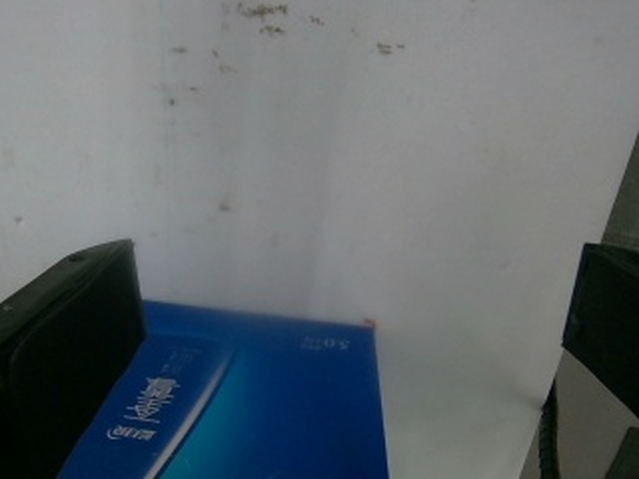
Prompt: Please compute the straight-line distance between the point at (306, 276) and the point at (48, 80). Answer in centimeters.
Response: 21.5

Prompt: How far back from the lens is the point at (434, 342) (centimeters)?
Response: 33.1

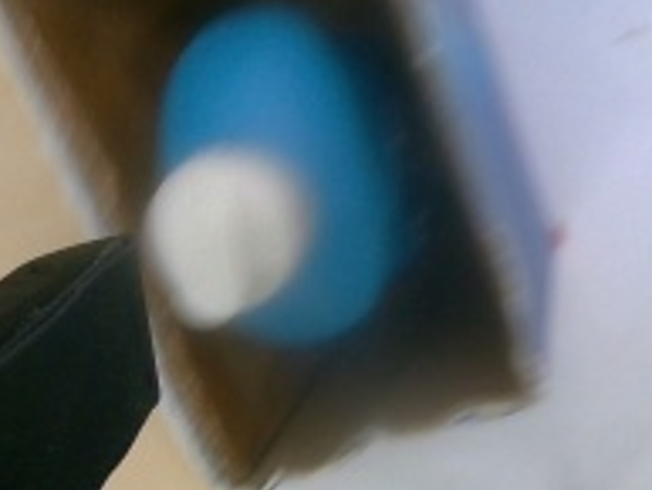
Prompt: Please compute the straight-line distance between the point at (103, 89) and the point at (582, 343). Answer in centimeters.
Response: 23.8

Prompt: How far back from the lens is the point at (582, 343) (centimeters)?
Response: 33.9

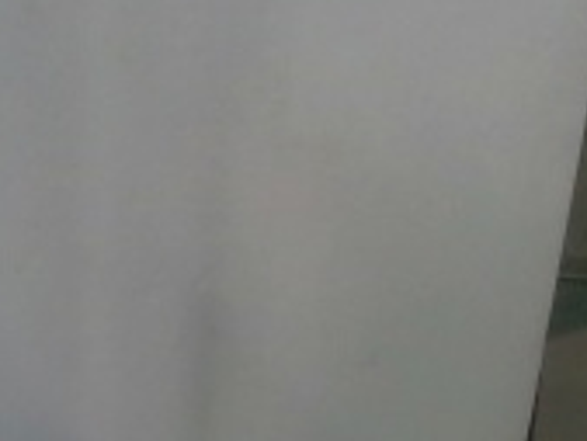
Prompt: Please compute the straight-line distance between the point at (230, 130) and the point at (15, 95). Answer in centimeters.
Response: 6.9

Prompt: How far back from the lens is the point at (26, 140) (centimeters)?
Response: 23.4

